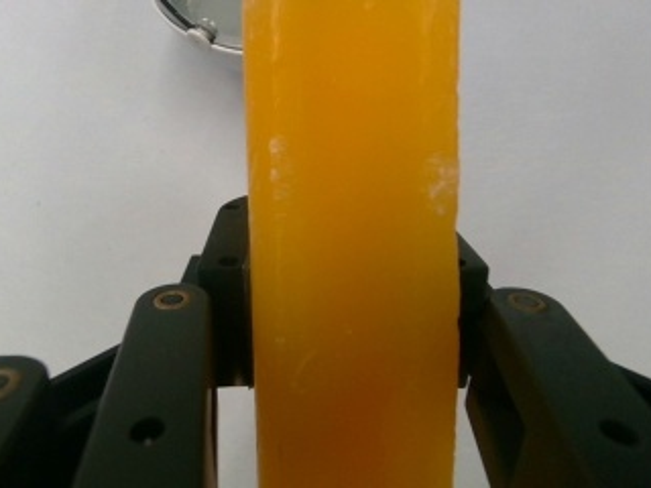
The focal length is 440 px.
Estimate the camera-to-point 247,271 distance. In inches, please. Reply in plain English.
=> From the lens, point 247,271 is about 3.2 inches away.
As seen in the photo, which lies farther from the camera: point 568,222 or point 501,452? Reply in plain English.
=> Of point 568,222 and point 501,452, the one farther from the camera is point 568,222.
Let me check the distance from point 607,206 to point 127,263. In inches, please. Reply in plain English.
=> The actual distance between point 607,206 and point 127,263 is close to 8.4 inches.
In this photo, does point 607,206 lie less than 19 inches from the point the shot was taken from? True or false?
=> True
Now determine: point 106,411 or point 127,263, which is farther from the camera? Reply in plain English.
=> In terms of distance to the camera, between point 106,411 and point 127,263 the larger belongs to point 127,263.
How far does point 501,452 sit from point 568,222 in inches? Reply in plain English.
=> distance from point 568,222 to point 501,452 is roughly 6.0 inches
